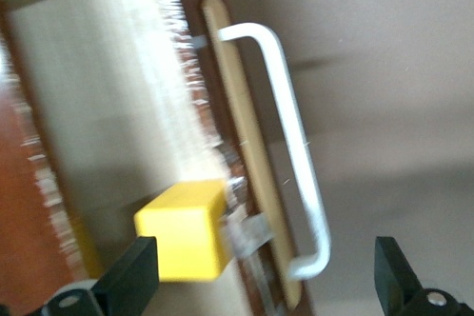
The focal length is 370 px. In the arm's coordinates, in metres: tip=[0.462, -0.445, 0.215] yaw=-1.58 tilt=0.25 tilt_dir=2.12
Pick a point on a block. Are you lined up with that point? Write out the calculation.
Block: pixel (183, 216)
Going straight down, the gripper lands at: (326, 119)
Offset right in the image ≈ -0.053 m
Offset up in the image ≈ -0.003 m
Image right, in the arm's axes = (cos(yaw), sin(yaw)) = (cos(-1.58), sin(-1.58)) = (-0.009, -1.000)
Image up, in the arm's axes = (-sin(yaw), cos(yaw)) = (1.000, -0.009)
Move = offset right × image right + offset up × image up = -0.053 × (-0.009, -1.000) + (-0.003) × (1.000, -0.009) = (-0.003, 0.053) m
Target = tip + move = (0.462, -0.445) + (-0.003, 0.053) = (0.459, -0.392) m
Length of the move = √((-0.003)² + 0.053²) = 0.053 m
Lined up (within 0.02 m)? 0.053 ≥ 0.02, so no
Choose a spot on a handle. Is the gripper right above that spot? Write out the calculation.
Handle: pixel (305, 267)
Going straight down, the gripper lands at: (326, 119)
Offset right in the image ≈ 0.005 m, ignoring height (the point only appears left of the landing spot because of the viewpoint)
Offset up in the image ≈ -0.059 m
Image right, in the arm's axes = (cos(yaw), sin(yaw)) = (cos(-1.58), sin(-1.58)) = (-0.009, -1.000)
Image up, in the arm's axes = (-sin(yaw), cos(yaw)) = (1.000, -0.009)
Move = offset right × image right + offset up × image up = 0.005 × (-0.009, -1.000) + (-0.059) × (1.000, -0.009) = (-0.059, -0.004) m
Target = tip + move = (0.462, -0.445) + (-0.059, -0.004) = (0.403, -0.449) m
Length of the move = √((-0.059)² + (-0.004)²) = 0.059 m
Lined up (within 0.02 m)? 0.059 ≥ 0.02, so no
